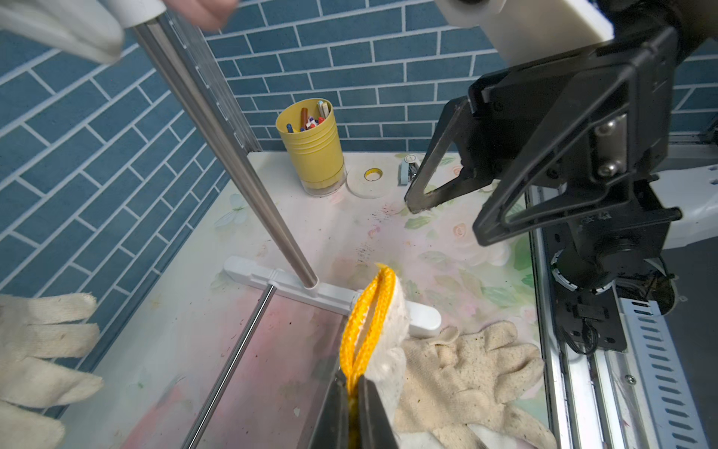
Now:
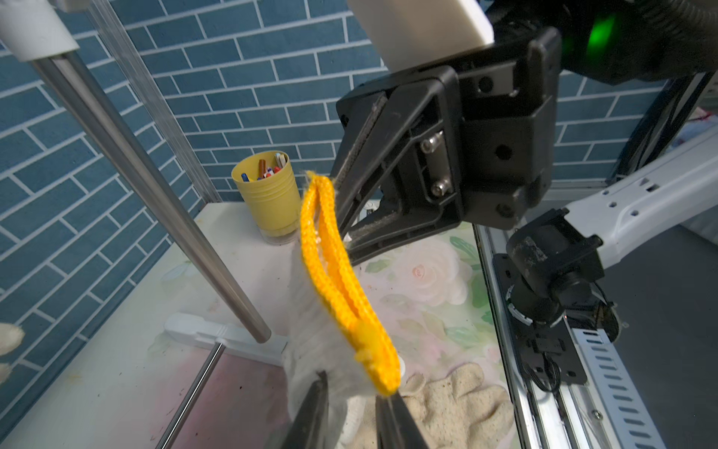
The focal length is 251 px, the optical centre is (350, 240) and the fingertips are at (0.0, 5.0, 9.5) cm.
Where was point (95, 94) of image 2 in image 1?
[179, 55]
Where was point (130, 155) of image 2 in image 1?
[209, 115]
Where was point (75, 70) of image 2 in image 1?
[164, 33]
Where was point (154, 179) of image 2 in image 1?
[225, 137]
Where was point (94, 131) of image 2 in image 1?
[181, 92]
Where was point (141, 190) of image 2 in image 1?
[216, 149]
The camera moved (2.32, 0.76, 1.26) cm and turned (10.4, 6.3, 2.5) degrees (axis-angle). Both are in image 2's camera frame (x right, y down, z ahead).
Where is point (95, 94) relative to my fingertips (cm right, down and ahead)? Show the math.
In image 1: (179, 55)
Lens distortion: small
Corrected for the turn = (179, 55) rotated by (-10.4, -6.3, -2.5) degrees = (150, 114)
Parallax in x = 150 − 95 = 55 px
Pixels from centre = 150 − 350 = -200 px
Depth = (focal length × move right − pixels from centre × move ahead) ÷ parallax = (251 × 2.32 − (-200) × 1.26) ÷ 55 = (582.32 − (-252)) ÷ 55 = 834.32 ÷ 55 = 15.2 cm
Right of the camera ≈ -15.4 cm
Down from the camera ≈ -8.3 cm
From the fingertips = (right, down, depth) − fingertips = (-15.4, -8.3, 15.2) − (0.0, 5.0, 9.5) = (-15.4, -13.3, 5.7) cm
Between the fingers? no
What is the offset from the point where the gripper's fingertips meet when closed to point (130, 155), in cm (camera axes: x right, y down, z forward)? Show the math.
In image 1: (209, 115)
Lens distortion: small
Corrected for the turn = (209, 115) rotated by (-10.4, -6.3, -2.5) degrees = (177, 168)
Parallax in x = 177 − 130 = 47 px
Pixels from centre = 177 − 350 = -173 px
Depth = (focal length × move right − pixels from centre × move ahead) ÷ parallax = (251 × 2.32 − (-173) × 1.26) ÷ 47 = (582.32 − (-217.98)) ÷ 47 = 800.3 ÷ 47 = 17.0 cm
Right of the camera ≈ -14.9 cm
Down from the camera ≈ -5.4 cm
From the fingertips = (right, down, depth) − fingertips = (-14.9, -5.4, 17.0) − (0.0, 5.0, 9.5) = (-14.9, -10.4, 7.5) cm
Between the fingers? no
